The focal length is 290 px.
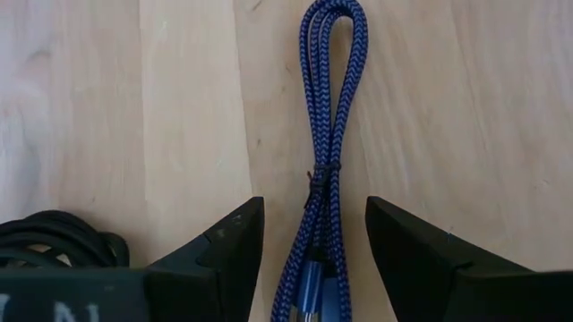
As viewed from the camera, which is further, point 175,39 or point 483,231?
point 175,39

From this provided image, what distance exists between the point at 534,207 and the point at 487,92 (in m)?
0.047

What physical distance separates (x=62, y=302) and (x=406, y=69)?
128mm

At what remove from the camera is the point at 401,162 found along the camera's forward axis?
0.376ft

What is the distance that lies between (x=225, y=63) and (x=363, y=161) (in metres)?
0.075

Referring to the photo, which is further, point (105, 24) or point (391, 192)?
point (105, 24)

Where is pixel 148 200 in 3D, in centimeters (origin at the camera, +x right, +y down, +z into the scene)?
(-6.1, 1.6, 12.5)

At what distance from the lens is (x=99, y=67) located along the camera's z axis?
13.8 centimetres

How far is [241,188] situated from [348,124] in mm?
52

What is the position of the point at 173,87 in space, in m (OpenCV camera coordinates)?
(-0.053, -0.035, 0.132)

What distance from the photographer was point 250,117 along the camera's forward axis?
12.5 centimetres

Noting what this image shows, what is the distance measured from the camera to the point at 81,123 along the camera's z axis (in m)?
0.135

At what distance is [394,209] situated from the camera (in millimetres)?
92

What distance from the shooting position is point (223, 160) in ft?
0.405

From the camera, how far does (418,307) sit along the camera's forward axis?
2.84 inches

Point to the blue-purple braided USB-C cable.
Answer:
(331, 106)

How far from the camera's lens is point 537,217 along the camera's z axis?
0.106 metres
